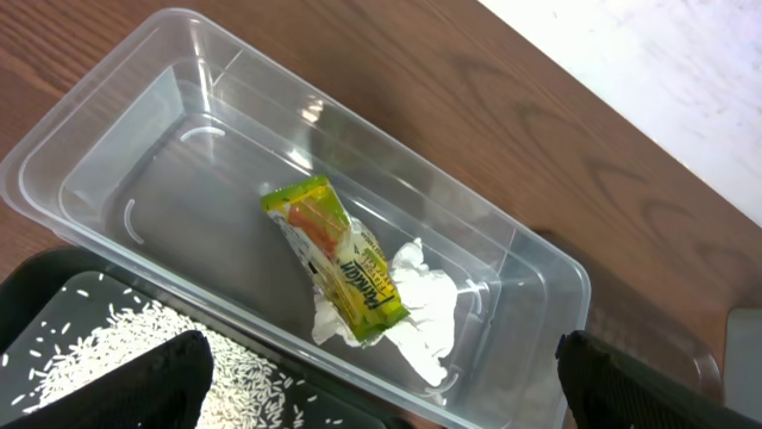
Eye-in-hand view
**Question:** Is 0.09 metres more than the distance from the fingertips to the crumpled tissue at pixel (423, 316)? Answer yes or no.
**Answer:** no

**Question:** fingertips to the yellow-green wrapper at pixel (337, 259) under 0.08 metres? Answer yes or no.
**Answer:** no

